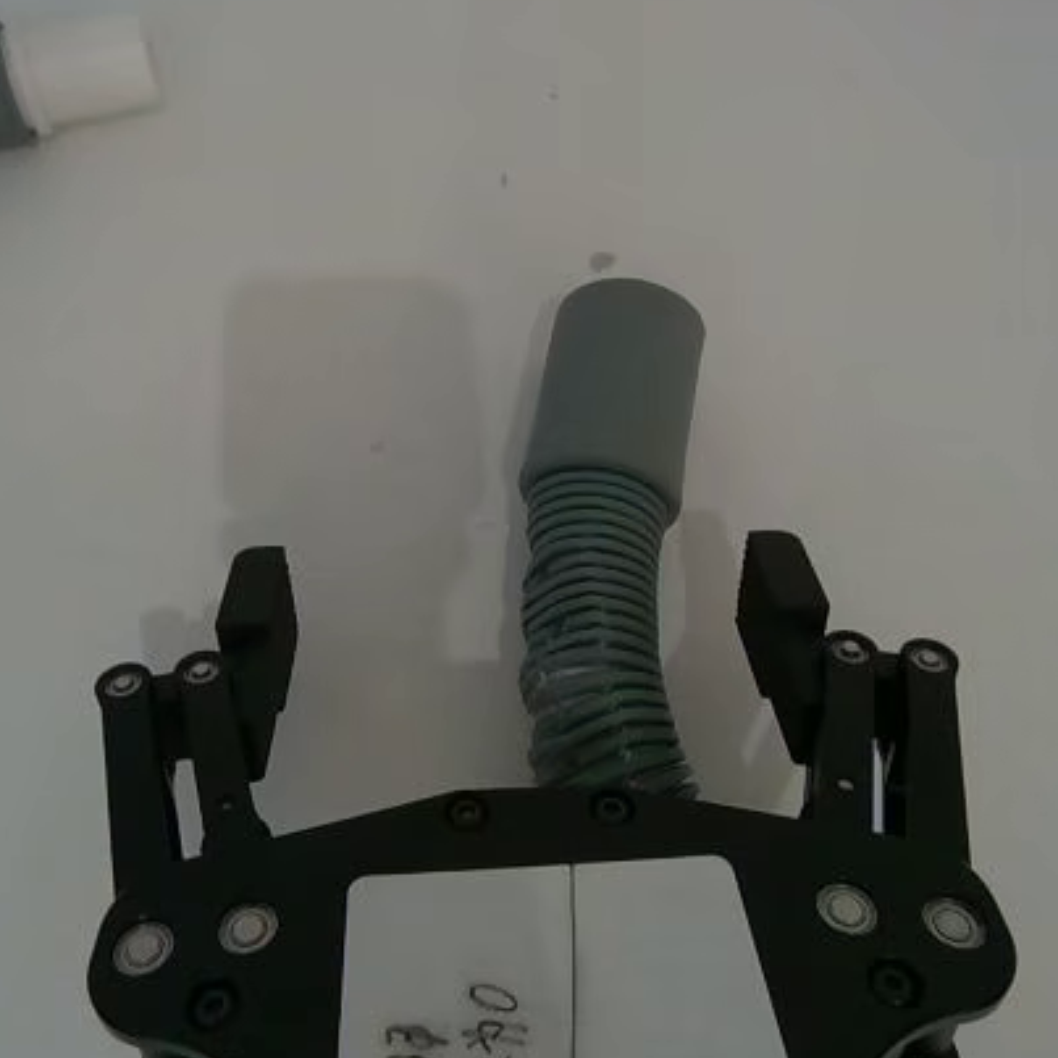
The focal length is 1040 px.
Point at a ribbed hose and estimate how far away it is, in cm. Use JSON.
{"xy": [594, 691], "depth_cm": 14.9}
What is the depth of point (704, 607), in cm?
16.9
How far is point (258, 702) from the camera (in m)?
0.150
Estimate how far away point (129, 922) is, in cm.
10.5
